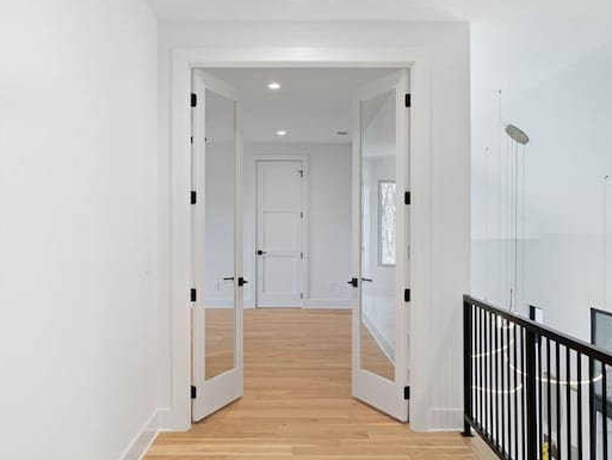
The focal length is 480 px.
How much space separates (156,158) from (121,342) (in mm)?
1175

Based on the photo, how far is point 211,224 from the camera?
291 cm

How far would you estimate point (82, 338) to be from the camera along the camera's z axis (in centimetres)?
197

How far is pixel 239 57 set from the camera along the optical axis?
3067mm

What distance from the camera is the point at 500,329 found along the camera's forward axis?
2620 mm

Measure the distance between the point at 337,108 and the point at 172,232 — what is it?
2.95 m

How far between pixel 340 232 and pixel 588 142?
4.00 meters

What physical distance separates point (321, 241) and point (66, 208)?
6309mm

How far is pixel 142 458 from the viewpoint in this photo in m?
2.70

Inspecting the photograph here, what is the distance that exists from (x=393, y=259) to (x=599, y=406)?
4.86 metres

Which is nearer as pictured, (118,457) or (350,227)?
(118,457)

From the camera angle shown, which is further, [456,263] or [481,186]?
[481,186]

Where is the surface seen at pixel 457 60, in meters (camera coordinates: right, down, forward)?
(0.97, -1.08, 3.06)

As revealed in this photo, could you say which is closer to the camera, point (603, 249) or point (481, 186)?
point (603, 249)

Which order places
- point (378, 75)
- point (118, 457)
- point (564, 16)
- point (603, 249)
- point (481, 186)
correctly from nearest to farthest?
1. point (118, 457)
2. point (564, 16)
3. point (378, 75)
4. point (603, 249)
5. point (481, 186)

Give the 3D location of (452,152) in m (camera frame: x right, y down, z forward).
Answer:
(0.93, -0.49, 3.06)

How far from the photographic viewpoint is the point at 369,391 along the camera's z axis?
3482 mm

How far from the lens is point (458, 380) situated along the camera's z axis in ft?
10.0

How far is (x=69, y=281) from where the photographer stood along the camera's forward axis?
1845 mm

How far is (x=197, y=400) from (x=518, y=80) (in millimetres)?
3760

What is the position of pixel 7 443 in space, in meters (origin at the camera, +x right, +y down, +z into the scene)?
(-0.89, 0.64, 1.46)

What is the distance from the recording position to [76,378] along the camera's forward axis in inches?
75.6

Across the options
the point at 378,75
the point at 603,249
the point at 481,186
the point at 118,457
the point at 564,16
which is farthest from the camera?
the point at 481,186
